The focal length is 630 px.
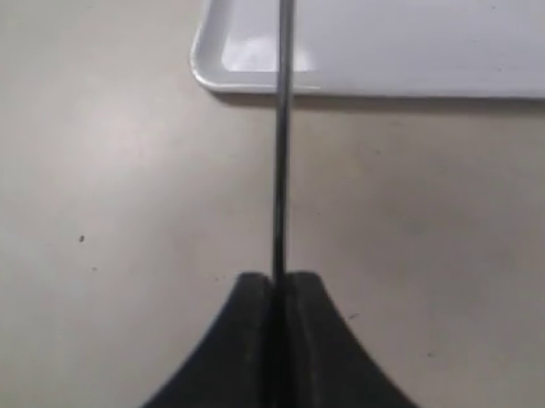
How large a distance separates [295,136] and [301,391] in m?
0.29

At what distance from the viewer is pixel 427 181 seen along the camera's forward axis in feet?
1.08

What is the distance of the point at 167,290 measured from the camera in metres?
0.36

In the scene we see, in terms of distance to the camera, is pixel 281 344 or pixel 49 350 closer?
pixel 281 344

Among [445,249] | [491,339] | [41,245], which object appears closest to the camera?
[491,339]

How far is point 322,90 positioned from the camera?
360 mm

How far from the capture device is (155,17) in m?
0.44

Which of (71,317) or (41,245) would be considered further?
(41,245)

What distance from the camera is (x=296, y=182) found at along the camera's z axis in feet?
1.17

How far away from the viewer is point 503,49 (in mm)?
339

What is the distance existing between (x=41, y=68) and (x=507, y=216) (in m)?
0.34

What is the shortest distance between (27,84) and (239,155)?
7.50 inches

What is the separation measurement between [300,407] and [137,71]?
1.245 ft

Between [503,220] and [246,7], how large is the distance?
0.22 meters

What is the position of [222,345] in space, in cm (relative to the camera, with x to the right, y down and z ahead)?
(-0.7, 2.0, 9.1)

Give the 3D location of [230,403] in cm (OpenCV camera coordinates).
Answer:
(-0.5, 2.3, 7.7)

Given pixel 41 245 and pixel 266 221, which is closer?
pixel 266 221

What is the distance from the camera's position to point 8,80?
0.47 m

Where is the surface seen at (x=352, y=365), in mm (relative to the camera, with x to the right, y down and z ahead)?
(11, 21, 87)

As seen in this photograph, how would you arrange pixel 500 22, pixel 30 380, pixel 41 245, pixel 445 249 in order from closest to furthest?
pixel 445 249, pixel 500 22, pixel 30 380, pixel 41 245

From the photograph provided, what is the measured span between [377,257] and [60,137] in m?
0.23

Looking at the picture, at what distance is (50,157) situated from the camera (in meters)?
0.43

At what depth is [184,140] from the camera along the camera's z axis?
1.291ft
